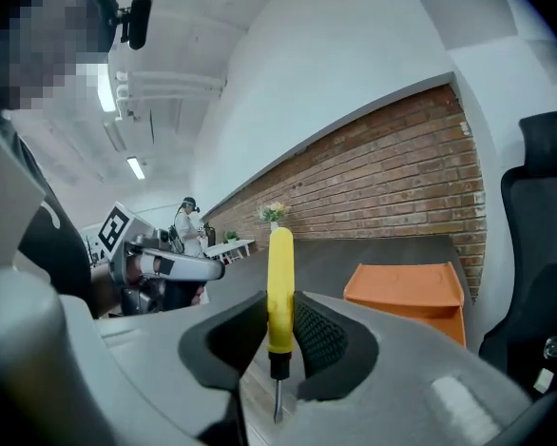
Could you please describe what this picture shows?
A robot gripper holds a screwdriver above a table in a room with a brick wall panel, with an open container, a chair and some people also in view.
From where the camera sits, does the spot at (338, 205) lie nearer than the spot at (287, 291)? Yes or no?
No
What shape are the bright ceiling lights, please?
Long, narrow rectangles
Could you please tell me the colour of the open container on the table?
The open container is orange.
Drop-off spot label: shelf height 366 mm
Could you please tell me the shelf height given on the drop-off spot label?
The shelf height given is 366 mm.
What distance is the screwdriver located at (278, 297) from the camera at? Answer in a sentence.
The screwdriver located at (278, 297) has a depth from the camera of 4.2 inches.
